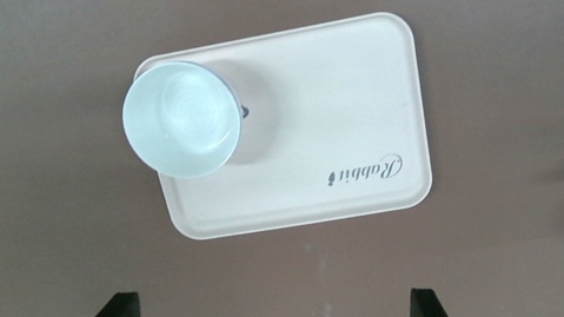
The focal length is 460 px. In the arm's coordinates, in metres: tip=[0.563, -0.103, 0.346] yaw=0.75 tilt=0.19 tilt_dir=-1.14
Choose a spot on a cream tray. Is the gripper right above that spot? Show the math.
Cream tray: at (379, 123)
Where the gripper would land: (315, 98)
Error right in the picture ≈ 0.070 m
Error up in the picture ≈ -0.029 m
Picture right, in the arm's axes = (cos(yaw), sin(yaw)) = (cos(0.75), sin(0.75)) = (0.732, 0.682)
Picture up, in the arm's axes = (-sin(yaw), cos(yaw)) = (-0.682, 0.732)
Move = error right × picture right + error up × picture up = 0.070 × (0.732, 0.682) + (-0.029) × (-0.682, 0.732) = (0.071, 0.027) m
Target = tip + move = (0.563, -0.103) + (0.071, 0.027) = (0.634, -0.076) m
Distance to move = √(0.071² + 0.027²) = 0.076 m
Lined up (within 0.02 m)? 0.076 ≥ 0.02, so no
